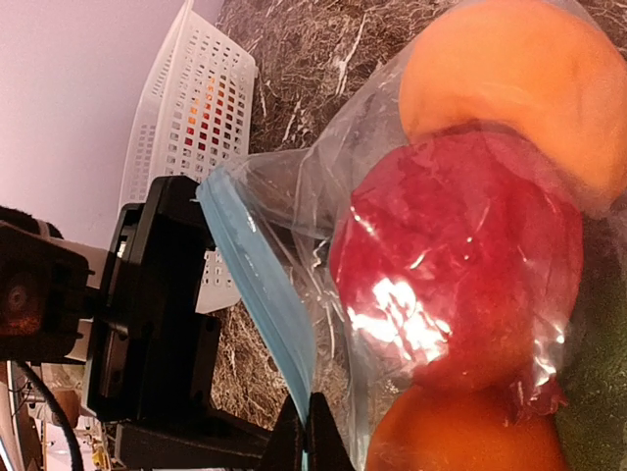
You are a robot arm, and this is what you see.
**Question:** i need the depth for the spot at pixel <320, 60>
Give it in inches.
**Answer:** Looks like 10.0in.

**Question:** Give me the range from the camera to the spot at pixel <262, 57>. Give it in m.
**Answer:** 0.353m or so.

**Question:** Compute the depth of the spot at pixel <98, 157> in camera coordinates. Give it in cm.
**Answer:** 58.5cm.

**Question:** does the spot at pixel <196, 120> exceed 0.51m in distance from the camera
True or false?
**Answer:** false

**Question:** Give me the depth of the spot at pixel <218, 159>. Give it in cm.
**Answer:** About 28.9cm from the camera.

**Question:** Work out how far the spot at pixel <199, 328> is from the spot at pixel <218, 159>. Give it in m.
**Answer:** They're about 0.175m apart.

